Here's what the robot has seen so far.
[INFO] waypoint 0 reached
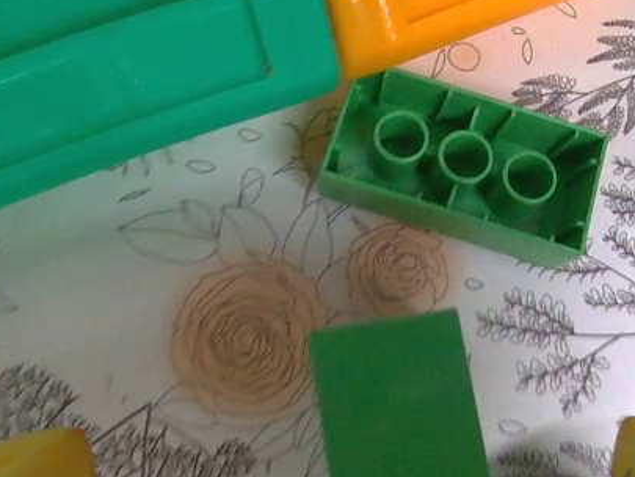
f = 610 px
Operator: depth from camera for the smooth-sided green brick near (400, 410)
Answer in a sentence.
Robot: The distance from the camera to the smooth-sided green brick near (400, 410) is 12.1 centimeters.
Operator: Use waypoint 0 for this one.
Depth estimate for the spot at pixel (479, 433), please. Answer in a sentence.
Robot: The photo places the spot at pixel (479, 433) at a depth of 12.0 centimeters.
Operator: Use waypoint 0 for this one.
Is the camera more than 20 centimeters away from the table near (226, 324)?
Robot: No
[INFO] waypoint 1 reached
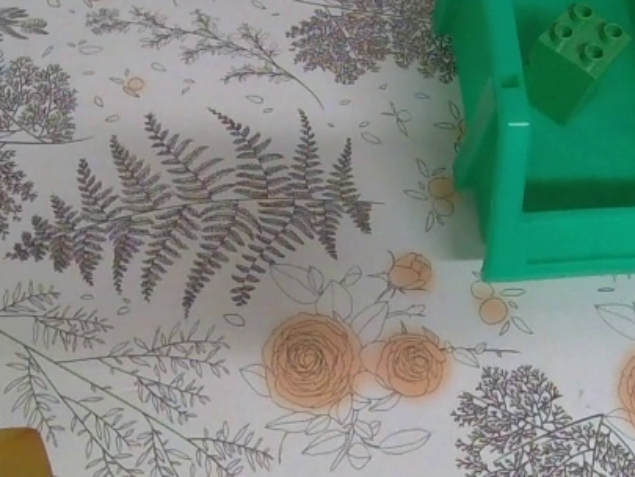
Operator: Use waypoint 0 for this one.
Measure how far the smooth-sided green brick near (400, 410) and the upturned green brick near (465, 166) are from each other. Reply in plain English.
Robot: Straight-line distance, the smooth-sided green brick near (400, 410) to the upturned green brick near (465, 166): 6.5 centimeters.
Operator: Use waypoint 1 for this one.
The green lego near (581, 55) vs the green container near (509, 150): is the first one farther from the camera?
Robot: Yes
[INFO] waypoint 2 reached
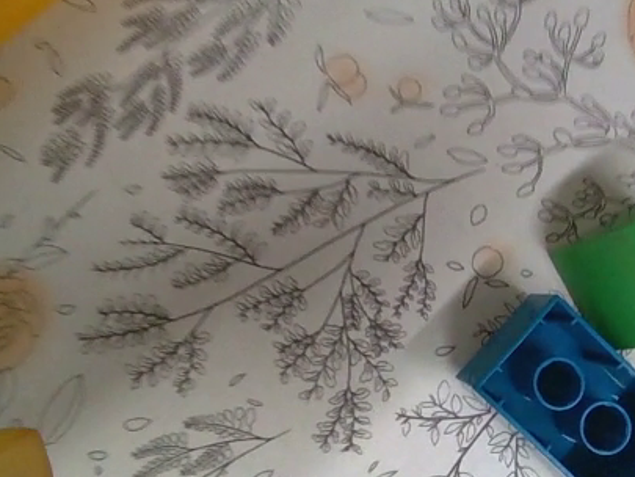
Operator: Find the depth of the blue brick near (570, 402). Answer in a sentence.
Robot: Along the camera's viewing axis, the blue brick near (570, 402) is 15.0 centimeters out.
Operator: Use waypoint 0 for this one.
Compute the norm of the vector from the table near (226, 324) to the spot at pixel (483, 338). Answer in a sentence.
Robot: As the crow flies, the table near (226, 324) to the spot at pixel (483, 338) is 6.6 centimeters.
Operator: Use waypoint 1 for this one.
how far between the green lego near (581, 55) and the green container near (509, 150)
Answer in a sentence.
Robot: The vector from the green lego near (581, 55) to the green container near (509, 150) has a length of 8.8 centimeters.
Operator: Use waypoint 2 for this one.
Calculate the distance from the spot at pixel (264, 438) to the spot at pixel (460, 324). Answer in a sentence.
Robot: Measured in 3D, the distance from the spot at pixel (264, 438) to the spot at pixel (460, 324) is 6.3 centimeters.
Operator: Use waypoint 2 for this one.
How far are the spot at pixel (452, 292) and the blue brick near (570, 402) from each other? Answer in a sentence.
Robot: From the spot at pixel (452, 292) to the blue brick near (570, 402) it is 4.2 centimeters.
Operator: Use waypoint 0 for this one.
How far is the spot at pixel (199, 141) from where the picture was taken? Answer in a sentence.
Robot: In camera coordinates, the spot at pixel (199, 141) has a depth of 16.7 centimeters.
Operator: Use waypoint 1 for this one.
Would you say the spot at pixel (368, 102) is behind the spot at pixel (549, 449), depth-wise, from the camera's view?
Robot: Yes
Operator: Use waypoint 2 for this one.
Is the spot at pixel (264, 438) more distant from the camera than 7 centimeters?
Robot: Yes
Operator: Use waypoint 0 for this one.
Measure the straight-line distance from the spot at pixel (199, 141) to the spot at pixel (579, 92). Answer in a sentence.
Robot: In the real scene, the spot at pixel (199, 141) and the spot at pixel (579, 92) are separated by 10.8 centimeters, point to point.
